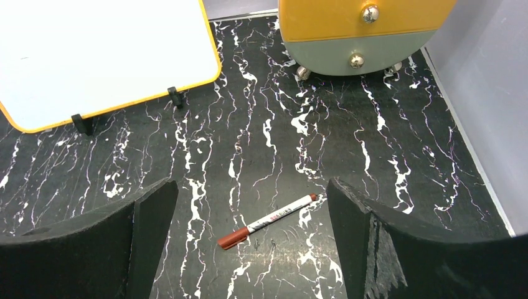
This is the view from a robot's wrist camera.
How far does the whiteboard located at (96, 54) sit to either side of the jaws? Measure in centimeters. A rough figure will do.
left 25 cm
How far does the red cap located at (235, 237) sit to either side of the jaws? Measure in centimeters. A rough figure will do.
left 3 cm
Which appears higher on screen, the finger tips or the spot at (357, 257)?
the finger tips
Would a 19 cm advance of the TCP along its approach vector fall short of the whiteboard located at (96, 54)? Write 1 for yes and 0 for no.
1
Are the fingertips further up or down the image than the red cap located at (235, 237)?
up
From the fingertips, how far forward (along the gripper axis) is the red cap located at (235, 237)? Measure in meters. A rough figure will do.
0.06 m
